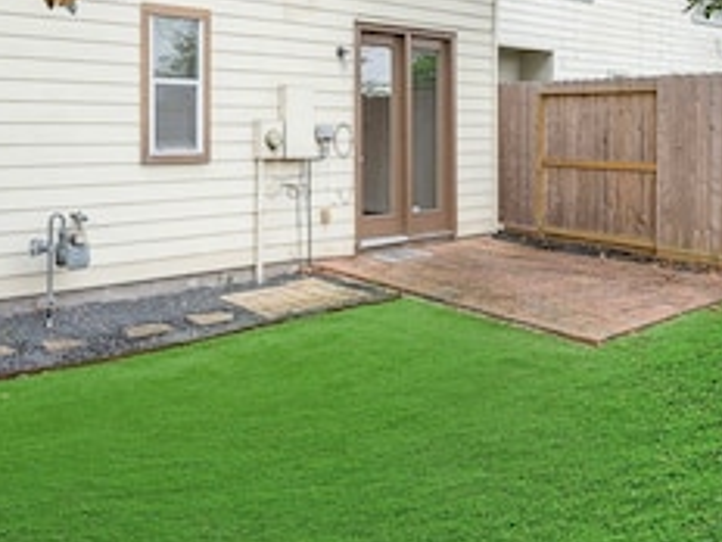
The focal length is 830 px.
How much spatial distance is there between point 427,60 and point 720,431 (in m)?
5.25

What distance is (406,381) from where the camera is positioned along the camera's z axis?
4.67 m

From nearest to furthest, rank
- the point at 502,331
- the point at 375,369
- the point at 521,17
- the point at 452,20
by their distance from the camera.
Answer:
the point at 375,369 < the point at 502,331 < the point at 452,20 < the point at 521,17

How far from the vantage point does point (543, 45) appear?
1072cm

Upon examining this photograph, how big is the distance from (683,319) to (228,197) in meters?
3.33

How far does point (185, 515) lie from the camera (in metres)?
3.05

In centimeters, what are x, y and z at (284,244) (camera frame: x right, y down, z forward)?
(-69, -25, 721)

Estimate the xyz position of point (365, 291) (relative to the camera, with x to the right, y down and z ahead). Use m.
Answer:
(-0.01, 0.12, 6.67)

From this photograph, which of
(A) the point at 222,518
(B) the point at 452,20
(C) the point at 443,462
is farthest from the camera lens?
(B) the point at 452,20

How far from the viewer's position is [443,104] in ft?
28.5

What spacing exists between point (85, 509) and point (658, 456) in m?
2.30

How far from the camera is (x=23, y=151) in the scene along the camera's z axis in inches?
211

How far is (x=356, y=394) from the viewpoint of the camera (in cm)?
444

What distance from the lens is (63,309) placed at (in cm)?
561

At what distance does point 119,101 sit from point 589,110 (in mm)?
4943

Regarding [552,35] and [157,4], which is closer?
[157,4]

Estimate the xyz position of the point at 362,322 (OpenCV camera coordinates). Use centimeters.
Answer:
(-3, 31, 577)

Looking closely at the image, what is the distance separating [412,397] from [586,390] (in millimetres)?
878

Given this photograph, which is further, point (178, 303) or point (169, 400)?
point (178, 303)

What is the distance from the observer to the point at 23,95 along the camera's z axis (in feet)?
17.4

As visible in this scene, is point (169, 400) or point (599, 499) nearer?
point (599, 499)

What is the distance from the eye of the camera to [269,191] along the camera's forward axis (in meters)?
7.06

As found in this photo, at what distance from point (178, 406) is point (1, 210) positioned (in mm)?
2191
